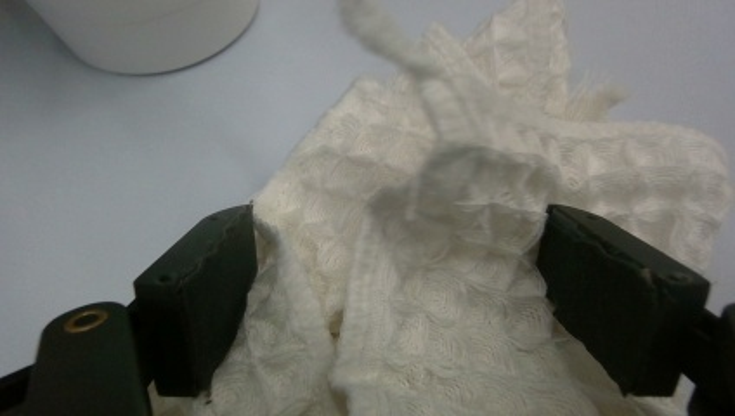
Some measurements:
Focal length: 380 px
measured depth of the point at (61, 51) (cm) = 16
measured depth of the cream waffle-weave cloth at pixel (484, 286) (cm) = 9
the point at (543, 85) distance from viewpoint (cm) = 13
